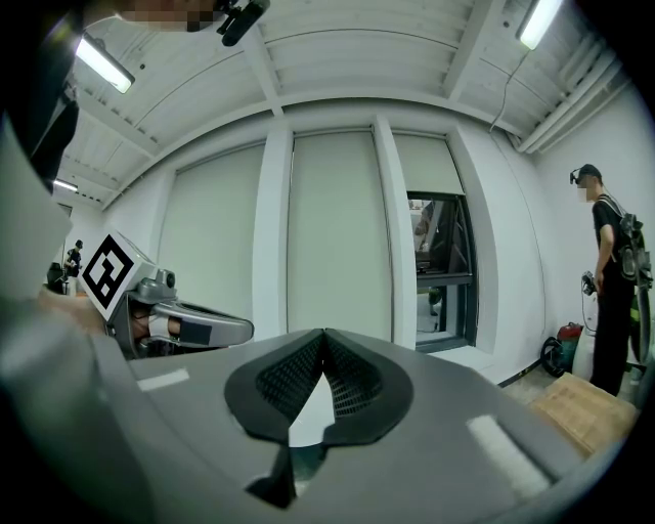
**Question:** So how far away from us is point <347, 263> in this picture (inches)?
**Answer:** 45.1 inches

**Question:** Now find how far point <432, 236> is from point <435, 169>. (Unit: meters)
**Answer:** 0.694 meters

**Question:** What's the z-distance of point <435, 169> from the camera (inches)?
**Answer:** 48.3 inches

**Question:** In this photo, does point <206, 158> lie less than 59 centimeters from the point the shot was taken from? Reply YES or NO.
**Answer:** NO

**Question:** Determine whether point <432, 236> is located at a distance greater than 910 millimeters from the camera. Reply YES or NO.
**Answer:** YES

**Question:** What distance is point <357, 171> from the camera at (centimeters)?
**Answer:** 125.3 centimeters

